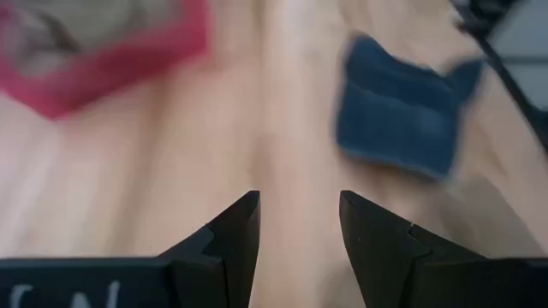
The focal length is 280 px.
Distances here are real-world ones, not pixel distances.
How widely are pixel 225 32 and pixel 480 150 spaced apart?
15.14 inches

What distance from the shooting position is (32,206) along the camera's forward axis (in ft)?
0.93

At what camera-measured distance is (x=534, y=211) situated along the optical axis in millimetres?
281

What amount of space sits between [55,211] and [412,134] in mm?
371

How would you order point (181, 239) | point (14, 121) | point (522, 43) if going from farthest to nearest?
point (522, 43) → point (14, 121) → point (181, 239)

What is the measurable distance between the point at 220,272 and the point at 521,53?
0.55m

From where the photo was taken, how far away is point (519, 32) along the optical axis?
17.29 inches

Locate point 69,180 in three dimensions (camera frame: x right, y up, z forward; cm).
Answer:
(-22.4, -2.6, 29.7)

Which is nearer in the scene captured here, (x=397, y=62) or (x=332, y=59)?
(x=397, y=62)

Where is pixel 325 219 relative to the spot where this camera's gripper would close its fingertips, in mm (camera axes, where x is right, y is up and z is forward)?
(39, -43, 167)

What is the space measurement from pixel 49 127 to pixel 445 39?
56.6 centimetres

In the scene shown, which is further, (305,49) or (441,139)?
(305,49)

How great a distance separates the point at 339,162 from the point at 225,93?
0.17m

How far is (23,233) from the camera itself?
0.27 meters

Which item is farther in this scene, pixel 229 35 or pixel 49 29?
pixel 229 35

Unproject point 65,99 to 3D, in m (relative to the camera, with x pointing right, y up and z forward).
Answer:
(-0.246, 0.067, 0.320)

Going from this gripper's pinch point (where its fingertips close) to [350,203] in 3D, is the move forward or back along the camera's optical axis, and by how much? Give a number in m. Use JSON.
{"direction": "back", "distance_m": 0.018}

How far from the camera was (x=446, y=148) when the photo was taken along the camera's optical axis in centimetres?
28.5

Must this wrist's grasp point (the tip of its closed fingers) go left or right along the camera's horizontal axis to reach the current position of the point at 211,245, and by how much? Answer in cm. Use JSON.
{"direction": "left", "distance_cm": 2.5}

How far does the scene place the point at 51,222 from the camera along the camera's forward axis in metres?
0.27

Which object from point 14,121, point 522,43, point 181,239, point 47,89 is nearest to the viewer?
point 181,239

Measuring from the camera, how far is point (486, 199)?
0.944 ft

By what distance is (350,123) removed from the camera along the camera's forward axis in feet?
0.99

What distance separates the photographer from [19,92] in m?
0.29

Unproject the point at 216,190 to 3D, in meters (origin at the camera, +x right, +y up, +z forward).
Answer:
(-0.063, -0.035, 0.292)

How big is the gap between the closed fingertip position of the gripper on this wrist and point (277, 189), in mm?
184

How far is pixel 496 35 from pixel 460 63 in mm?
193
